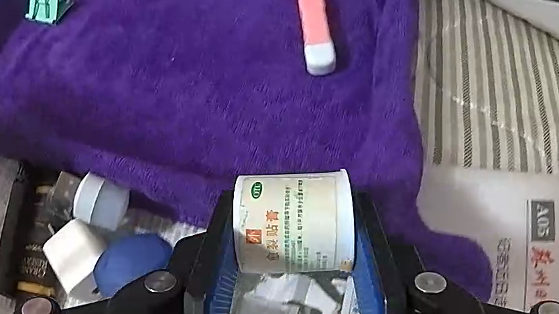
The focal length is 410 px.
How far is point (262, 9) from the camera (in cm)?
26.5
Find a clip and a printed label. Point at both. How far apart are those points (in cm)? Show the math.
Clip: pixel (46, 3), depth ~ 27.9 cm
Printed label: pixel (297, 223), depth ~ 9.9 cm
Difference in the image plane ~ 22.6 cm
Depth difference = 27.9 - 9.9 = 18.0 cm
Total distance = sqrt(difference in the image plane**2 + depth difference**2) = sqrt(22.6**2 + 18.0**2) = 28.9 cm
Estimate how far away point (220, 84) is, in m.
0.23
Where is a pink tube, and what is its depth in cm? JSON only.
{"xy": [318, 23], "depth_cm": 23.7}
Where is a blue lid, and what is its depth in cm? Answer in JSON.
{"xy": [133, 264], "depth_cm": 14.3}
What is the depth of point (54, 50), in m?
0.27
